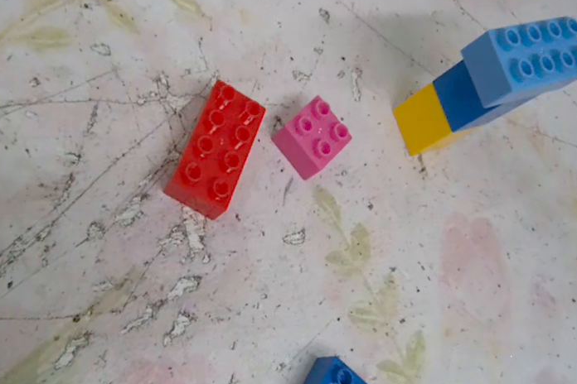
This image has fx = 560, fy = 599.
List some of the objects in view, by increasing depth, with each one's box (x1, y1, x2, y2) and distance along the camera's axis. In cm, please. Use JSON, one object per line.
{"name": "red toy block", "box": [165, 80, 265, 219], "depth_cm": 28.7}
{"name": "pink toy block", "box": [274, 98, 351, 180], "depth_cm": 31.6}
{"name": "blue toy block", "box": [433, 61, 533, 132], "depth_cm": 31.7}

